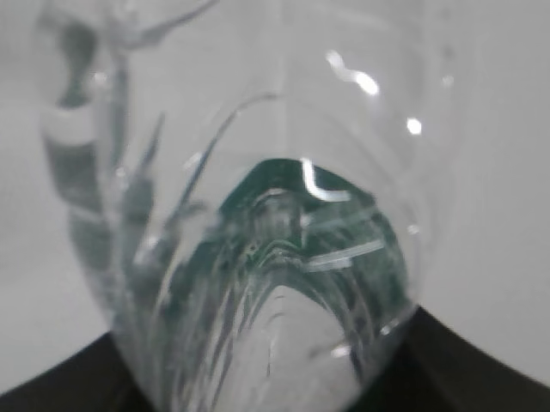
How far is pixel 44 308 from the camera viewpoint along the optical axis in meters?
0.244

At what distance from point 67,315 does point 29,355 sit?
0.031 meters

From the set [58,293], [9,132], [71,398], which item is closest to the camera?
[71,398]

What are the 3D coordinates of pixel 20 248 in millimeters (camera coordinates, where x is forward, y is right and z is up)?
(219, -132, -30)

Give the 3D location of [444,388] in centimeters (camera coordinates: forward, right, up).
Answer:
(6.3, 2.5, -2.9)

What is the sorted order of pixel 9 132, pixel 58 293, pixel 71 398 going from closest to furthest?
pixel 71 398
pixel 9 132
pixel 58 293

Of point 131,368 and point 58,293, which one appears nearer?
point 131,368

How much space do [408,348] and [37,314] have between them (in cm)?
23.1

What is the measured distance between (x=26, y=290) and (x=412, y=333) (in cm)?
22.0

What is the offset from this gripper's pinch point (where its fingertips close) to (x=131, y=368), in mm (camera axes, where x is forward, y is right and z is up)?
(-51, -23, -4)

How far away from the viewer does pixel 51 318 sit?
250 millimetres

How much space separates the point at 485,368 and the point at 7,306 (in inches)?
9.01

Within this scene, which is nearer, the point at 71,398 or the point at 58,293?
the point at 71,398

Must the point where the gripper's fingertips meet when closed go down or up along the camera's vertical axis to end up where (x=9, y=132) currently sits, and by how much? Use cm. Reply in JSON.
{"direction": "up", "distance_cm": 5.3}

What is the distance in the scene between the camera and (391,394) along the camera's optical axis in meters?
0.084

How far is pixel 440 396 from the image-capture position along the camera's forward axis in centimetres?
6.1

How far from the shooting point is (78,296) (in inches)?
10.67

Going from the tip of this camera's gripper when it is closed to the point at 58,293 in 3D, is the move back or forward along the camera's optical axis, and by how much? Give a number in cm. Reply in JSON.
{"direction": "forward", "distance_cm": 13.3}

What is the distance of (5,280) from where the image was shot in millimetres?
213

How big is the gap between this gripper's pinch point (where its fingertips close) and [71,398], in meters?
0.067

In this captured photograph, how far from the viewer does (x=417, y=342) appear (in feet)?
0.254

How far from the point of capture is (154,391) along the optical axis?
0.252ft

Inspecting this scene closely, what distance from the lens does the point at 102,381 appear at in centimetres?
6.6

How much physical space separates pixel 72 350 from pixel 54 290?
5.2 centimetres

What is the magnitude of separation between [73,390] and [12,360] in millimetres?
207

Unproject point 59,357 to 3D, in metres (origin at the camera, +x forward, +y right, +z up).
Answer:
(0.263, -0.134, -0.103)
